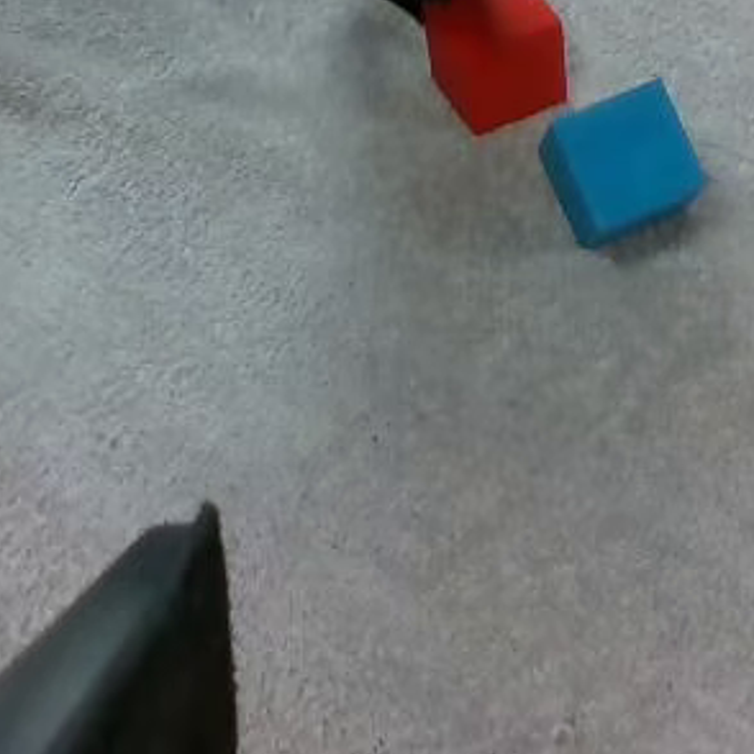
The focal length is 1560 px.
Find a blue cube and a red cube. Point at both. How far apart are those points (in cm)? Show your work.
Blue cube: at (619, 160), depth ≈ 51.0 cm
Red cube: at (493, 32), depth ≈ 52.2 cm
Gap in the image plane ≈ 5.9 cm
Depth gap = 52.2 − 51.0 = 1.2 cm
Total distance = √(gap in the image plane² + depth gap²) = √(5.9² + 1.2²) = 6.0 cm
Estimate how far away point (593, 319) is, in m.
0.507
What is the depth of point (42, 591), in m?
0.463
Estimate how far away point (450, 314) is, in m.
0.516
